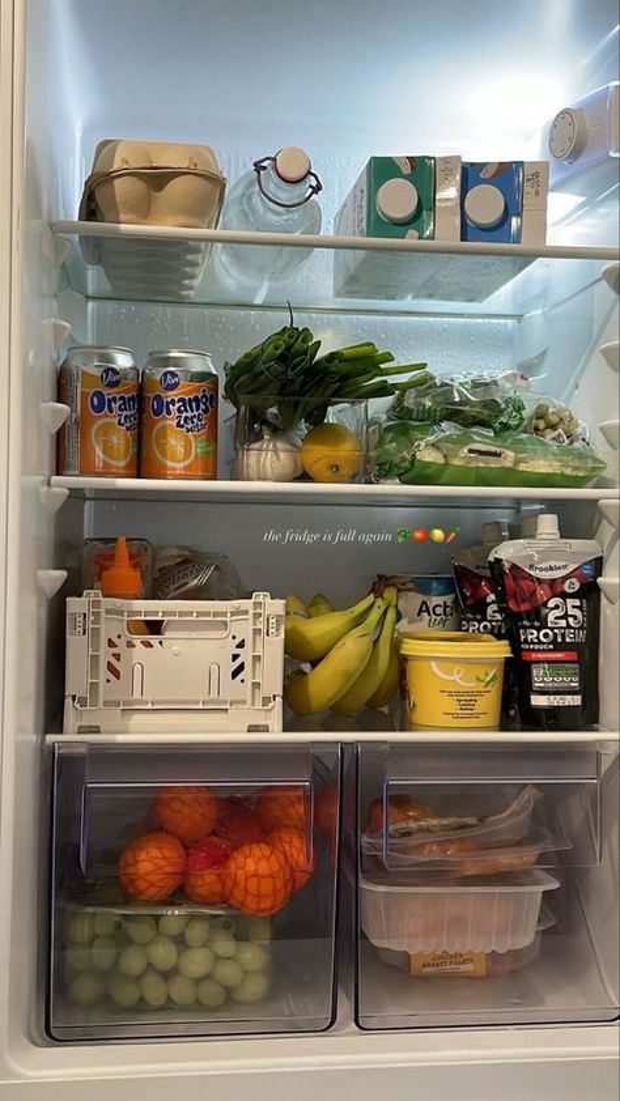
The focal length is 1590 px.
how far is the white plastic crate @ (174, 664) from point (79, 897) in real life
Use m.
Answer: About 0.20 m.
Can you tell if point (79, 897) is more than 2 m away from the camera? Return a boolean.
Answer: False
How much distance lies between the protein pouch @ (552, 623) and the grape bunch @ (165, 960), point to point? Use m.
Answer: About 0.43 m.
Guess how far the plastic produce bag @ (500, 460) is from the lens. Use m.
Answer: About 1.36 m.
How far does the white plastic crate lie from the point of view of this shot? Use m.
Answer: About 1.31 m.
Quick check: how far is the plastic food container @ (451, 912) from the plastic produce bag @ (500, 460)? Use m.
Answer: About 0.38 m.
What distance is the protein pouch @ (552, 623) from the camera at? Use m.
Answer: About 1.35 m.
Estimate, in the real 3D scene, the distance from the clear storage bin @ (192, 892) to point (381, 100). Use m.
Answer: About 0.76 m.
